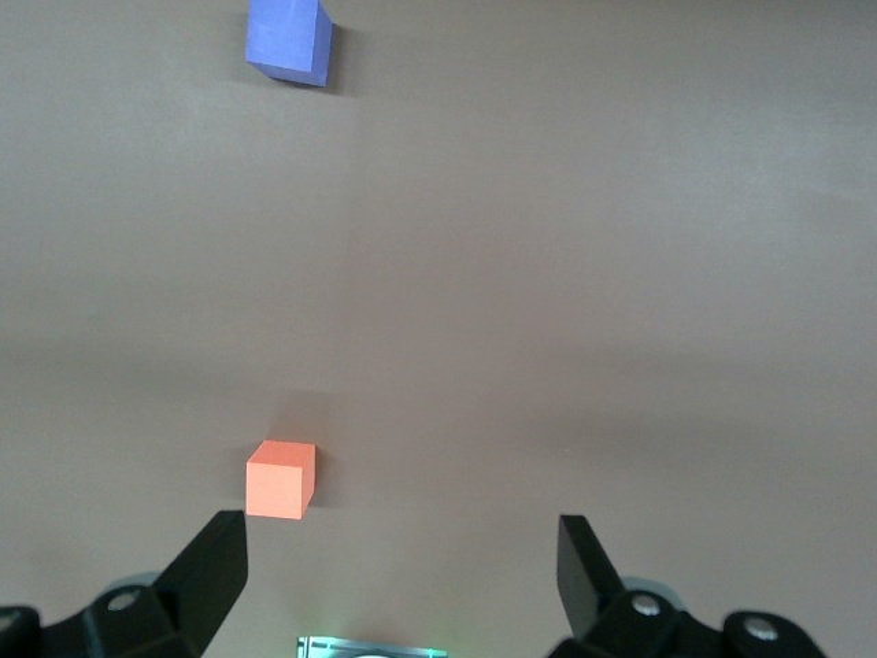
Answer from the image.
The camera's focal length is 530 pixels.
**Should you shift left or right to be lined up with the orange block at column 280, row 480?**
left

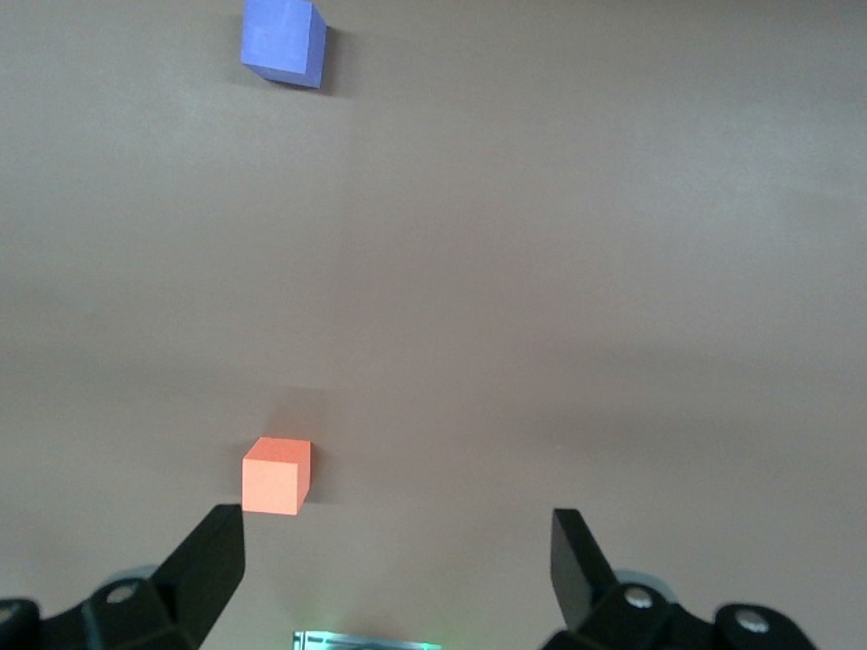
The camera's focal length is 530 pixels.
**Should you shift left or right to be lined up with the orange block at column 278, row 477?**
left

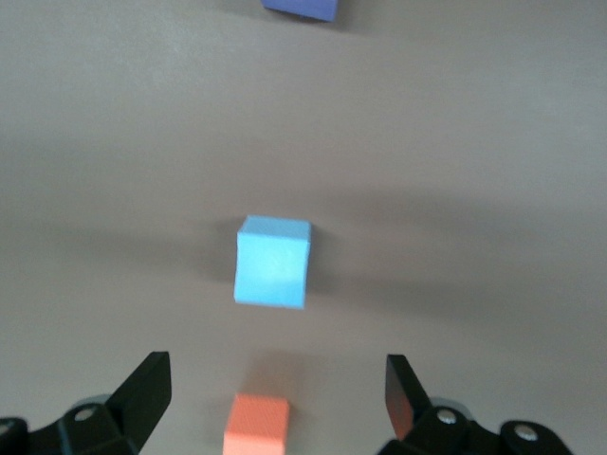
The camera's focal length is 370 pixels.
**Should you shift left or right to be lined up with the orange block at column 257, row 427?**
left

